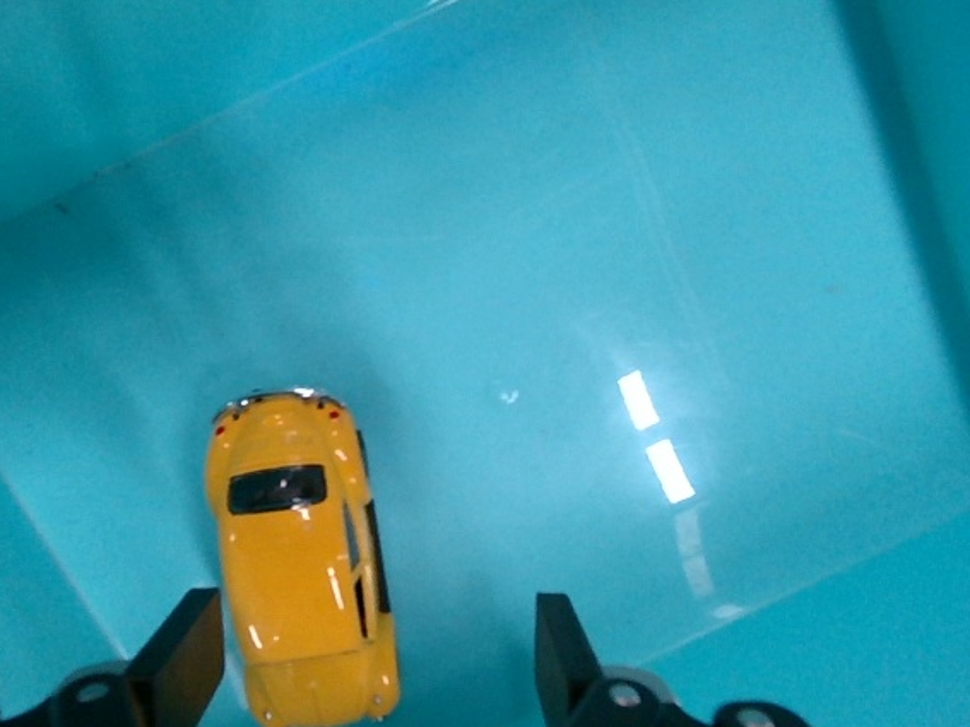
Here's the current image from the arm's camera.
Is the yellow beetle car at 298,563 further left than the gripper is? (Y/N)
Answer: Y
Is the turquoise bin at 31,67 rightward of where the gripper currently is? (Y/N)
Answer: N
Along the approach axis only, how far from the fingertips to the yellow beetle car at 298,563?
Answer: 1.1 centimeters
